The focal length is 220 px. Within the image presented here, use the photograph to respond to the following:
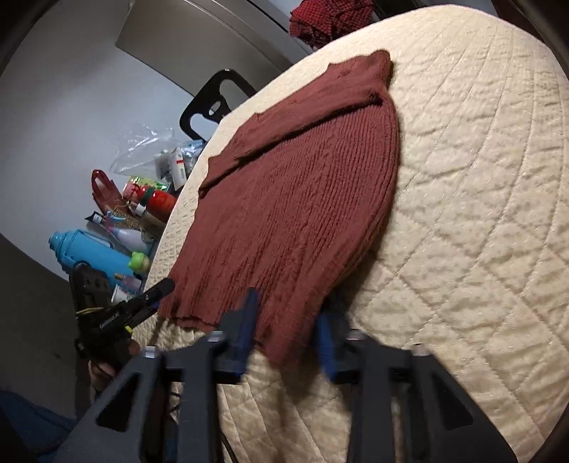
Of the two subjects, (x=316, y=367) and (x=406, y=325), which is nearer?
(x=406, y=325)

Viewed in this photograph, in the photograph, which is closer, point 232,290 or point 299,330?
point 299,330

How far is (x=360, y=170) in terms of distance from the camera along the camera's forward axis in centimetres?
14.0

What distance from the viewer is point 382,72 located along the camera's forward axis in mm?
164

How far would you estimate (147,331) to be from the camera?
1.057 feet

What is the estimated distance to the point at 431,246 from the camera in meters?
0.09

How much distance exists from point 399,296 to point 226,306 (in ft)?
0.45

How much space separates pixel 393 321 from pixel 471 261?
0.05 meters

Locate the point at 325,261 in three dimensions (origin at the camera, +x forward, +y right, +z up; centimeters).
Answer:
(12.0, 2.4, -1.2)

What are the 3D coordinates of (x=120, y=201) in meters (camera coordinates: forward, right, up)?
(0.748, -0.702, 0.167)

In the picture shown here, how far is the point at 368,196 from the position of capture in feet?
0.41

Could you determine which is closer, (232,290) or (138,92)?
(232,290)

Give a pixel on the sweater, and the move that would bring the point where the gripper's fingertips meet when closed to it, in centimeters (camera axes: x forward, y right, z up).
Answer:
[302,199], offset (3.7, 1.4, 6.7)

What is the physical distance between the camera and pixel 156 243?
1.991 feet

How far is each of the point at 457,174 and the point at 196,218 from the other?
0.35m

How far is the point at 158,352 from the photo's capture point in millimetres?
66

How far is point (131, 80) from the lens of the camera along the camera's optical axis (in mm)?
805

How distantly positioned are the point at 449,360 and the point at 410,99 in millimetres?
197
